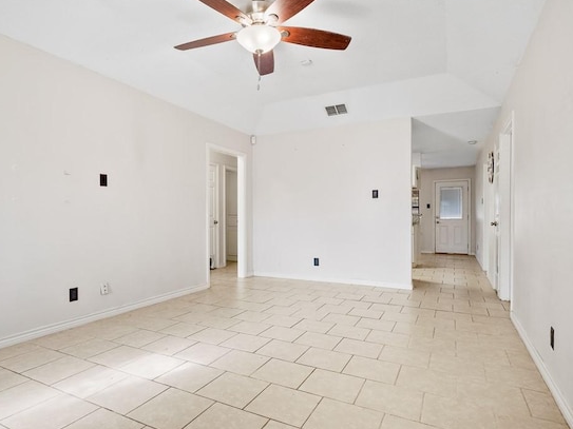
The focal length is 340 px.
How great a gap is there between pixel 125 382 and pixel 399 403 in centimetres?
159

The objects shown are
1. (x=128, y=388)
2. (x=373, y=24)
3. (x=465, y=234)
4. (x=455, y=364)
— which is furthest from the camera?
(x=465, y=234)

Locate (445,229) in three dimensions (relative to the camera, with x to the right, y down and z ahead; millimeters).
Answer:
(4223, 397, 9129)

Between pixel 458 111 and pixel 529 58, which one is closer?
pixel 529 58

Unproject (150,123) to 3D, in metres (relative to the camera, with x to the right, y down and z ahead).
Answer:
(-1.54, -1.03, 3.76)

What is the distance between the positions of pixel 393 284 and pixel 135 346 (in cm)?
343

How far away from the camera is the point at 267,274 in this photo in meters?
5.57

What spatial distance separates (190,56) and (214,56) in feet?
0.83

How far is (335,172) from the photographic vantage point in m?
5.11

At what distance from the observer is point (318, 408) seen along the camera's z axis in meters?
1.76

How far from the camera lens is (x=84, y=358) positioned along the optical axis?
2.32 m

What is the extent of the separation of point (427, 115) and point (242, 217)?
10.1 feet

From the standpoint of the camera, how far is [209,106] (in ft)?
14.6

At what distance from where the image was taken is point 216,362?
7.56ft

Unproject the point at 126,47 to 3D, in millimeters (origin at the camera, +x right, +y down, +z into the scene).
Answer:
(-1488, -1542, 3068)

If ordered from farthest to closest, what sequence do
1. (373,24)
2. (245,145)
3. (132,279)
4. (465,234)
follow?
(465,234), (245,145), (132,279), (373,24)

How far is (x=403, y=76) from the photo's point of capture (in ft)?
13.3

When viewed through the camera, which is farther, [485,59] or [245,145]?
[245,145]

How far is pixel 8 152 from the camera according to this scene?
252 centimetres

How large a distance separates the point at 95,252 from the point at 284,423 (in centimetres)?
247

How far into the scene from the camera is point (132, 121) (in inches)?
139

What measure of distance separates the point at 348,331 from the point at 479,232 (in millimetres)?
5505

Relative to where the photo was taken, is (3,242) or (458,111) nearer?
(3,242)
